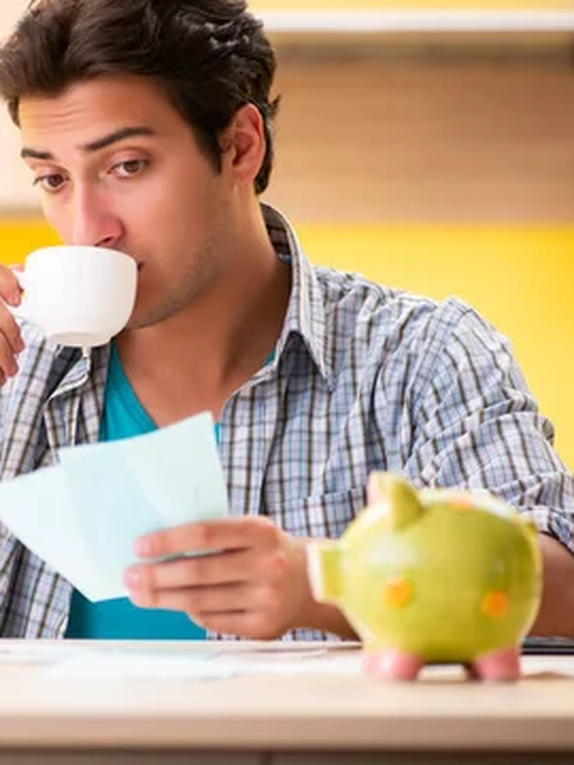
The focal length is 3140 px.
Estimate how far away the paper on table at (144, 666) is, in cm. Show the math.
Endpoints: (51, 666), (235, 668)
Physical size ~ 21.2 cm
Apparent size = sqrt((235 - 51)**2 + (668 - 666)**2) = 184 px
Distance = focal length * physical size / apparent size = 3140 * 21.2 / 184 = 361.8 cm
